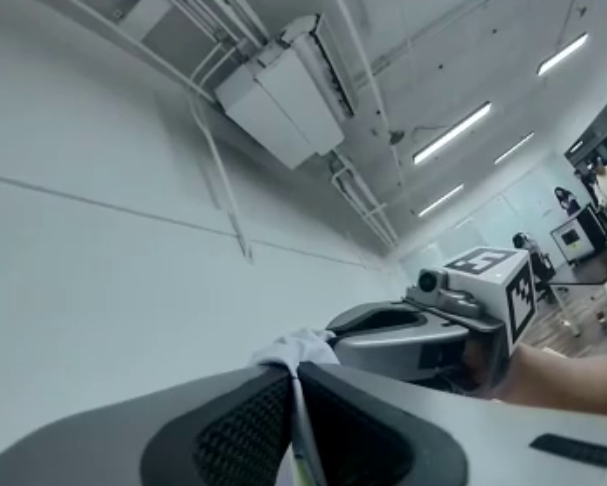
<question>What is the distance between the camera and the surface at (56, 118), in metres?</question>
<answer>0.56m.</answer>
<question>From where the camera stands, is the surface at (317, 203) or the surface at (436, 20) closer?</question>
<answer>The surface at (436, 20).</answer>
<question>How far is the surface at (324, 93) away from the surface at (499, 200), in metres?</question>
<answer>6.09m.</answer>
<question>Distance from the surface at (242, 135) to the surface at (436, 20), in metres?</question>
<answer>2.21m.</answer>
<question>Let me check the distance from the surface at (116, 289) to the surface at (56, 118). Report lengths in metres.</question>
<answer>0.58m.</answer>
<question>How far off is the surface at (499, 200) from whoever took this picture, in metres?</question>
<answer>5.59m.</answer>
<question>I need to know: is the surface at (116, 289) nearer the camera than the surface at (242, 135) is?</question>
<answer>Yes.</answer>
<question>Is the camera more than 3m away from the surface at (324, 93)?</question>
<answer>No.</answer>
